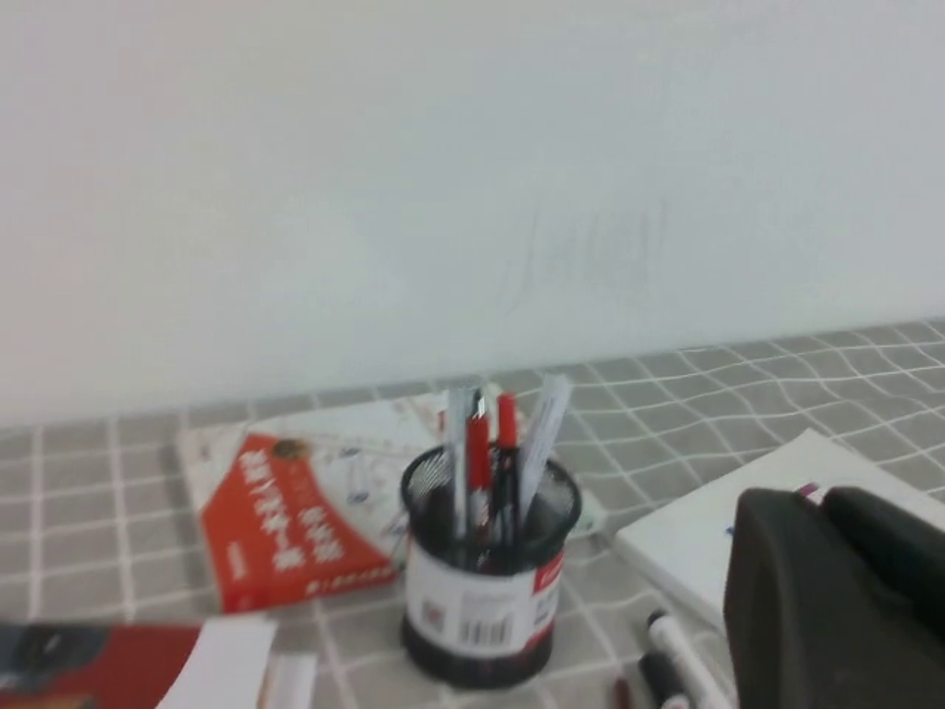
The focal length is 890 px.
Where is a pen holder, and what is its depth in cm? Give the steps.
Location: (477, 627)
Endpoints: (407, 561), (558, 581)
Size in the image = √((558 - 407)² + (581 - 561)²) = 152 px
Real size ≈ 7.7 cm
Depth = focal length · real size / size in the image = 890 · 7.7 / 152 = 45.1 cm
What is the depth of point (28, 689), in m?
0.435
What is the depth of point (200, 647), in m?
0.458
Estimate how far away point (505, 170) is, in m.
0.668
